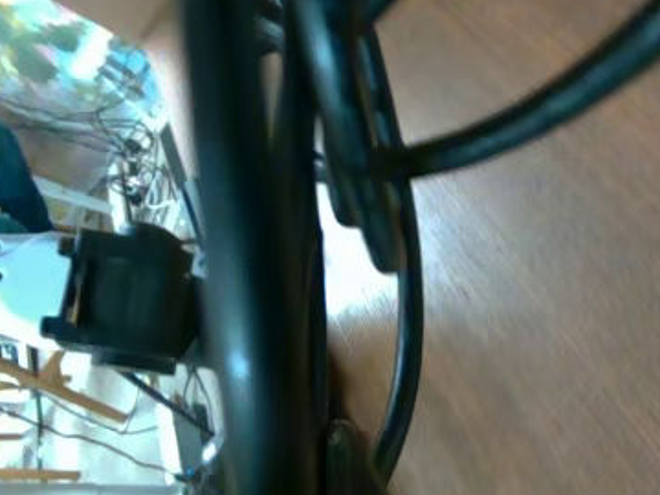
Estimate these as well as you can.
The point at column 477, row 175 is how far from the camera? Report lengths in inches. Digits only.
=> 14.9
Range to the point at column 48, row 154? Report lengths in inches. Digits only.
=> 100.9
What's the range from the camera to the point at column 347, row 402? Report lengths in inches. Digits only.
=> 15.7
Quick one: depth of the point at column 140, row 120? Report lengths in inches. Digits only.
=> 101.9
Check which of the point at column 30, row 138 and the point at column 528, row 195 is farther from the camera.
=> point at column 30, row 138
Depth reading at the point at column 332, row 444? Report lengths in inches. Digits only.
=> 3.3
